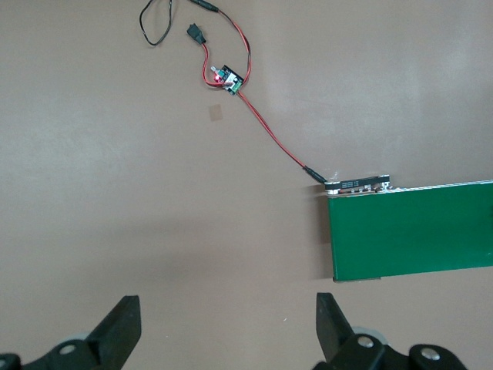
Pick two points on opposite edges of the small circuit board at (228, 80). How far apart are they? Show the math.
Real size ≈ 6.5 cm
Opposite edges: (212, 67), (239, 88)
Apparent size = √((239 - 212)² + (88 - 67)²) = 34 px
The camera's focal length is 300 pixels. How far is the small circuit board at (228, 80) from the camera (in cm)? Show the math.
Depth = focal length · real size / apparent size = 300 · 6.5 / 34 = 57.4 cm
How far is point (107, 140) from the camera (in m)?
0.587
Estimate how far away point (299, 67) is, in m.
0.559
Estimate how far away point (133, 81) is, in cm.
57.3
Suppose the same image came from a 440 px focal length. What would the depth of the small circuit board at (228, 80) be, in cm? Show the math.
Depth = focal length · real size / apparent size = 440 · 6.5 / 34 = 84.1 cm
